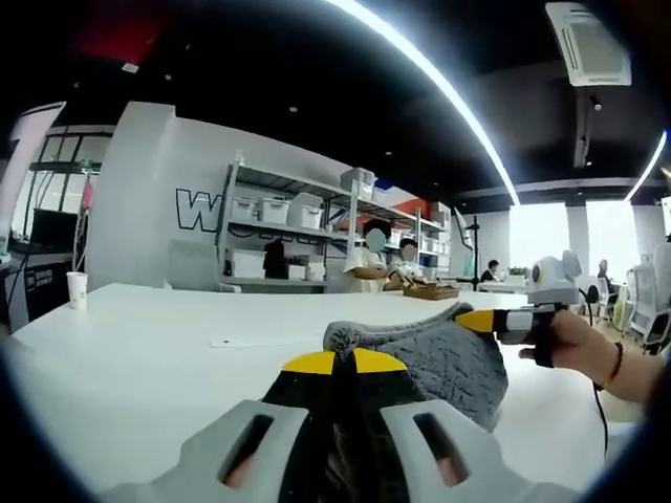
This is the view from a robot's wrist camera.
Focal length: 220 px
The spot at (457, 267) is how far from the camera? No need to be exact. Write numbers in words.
five hundred twenty-five centimetres

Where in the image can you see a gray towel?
(446, 356)

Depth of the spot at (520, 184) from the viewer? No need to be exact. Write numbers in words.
three hundred fifty-eight centimetres

